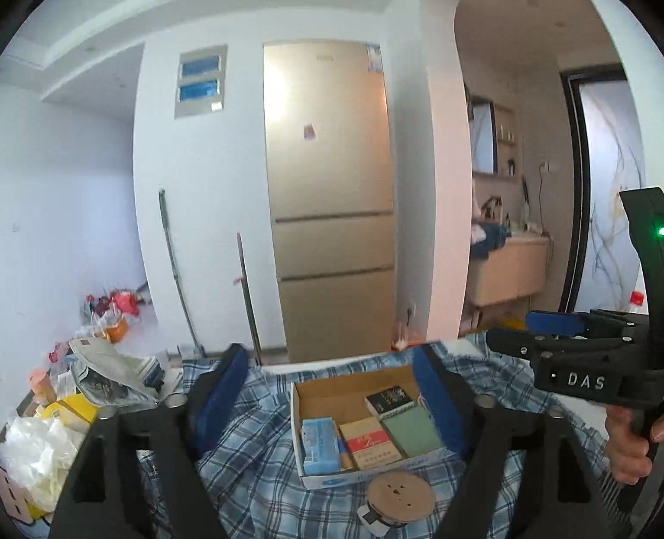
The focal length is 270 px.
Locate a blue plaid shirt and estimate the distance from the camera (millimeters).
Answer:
(253, 481), 242 millimeters

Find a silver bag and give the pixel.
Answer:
(110,373)

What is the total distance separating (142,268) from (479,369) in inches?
148.44

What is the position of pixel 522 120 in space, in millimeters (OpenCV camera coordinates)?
(1597, -1269, 1547)

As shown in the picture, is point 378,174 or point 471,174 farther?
point 471,174

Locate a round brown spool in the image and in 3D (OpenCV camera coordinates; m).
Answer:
(400, 498), at (0.075, 0.249, 0.201)

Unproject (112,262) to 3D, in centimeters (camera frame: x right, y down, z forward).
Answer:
(-258.2, -9.9, 235.3)

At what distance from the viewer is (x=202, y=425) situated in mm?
68

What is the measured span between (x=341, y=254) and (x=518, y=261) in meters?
1.166

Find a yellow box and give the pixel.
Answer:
[72, 411]

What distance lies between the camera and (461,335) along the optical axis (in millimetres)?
1854

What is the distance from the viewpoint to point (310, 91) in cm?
91.4

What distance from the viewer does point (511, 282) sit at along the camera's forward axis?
4.712 feet

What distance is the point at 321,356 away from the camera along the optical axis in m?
1.248

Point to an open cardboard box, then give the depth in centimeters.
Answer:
(295, 416), 33.6 centimeters

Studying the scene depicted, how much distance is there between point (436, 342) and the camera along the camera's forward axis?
55.3 centimetres

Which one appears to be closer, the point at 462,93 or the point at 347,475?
the point at 347,475

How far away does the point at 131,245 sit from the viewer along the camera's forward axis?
2.698 meters

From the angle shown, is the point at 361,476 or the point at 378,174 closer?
the point at 361,476

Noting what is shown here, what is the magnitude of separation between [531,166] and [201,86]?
8.075ft

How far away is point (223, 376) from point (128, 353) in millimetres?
2358

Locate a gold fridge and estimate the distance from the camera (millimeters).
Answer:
(331, 200), 1057 millimeters

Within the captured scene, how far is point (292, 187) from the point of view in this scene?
1017 mm
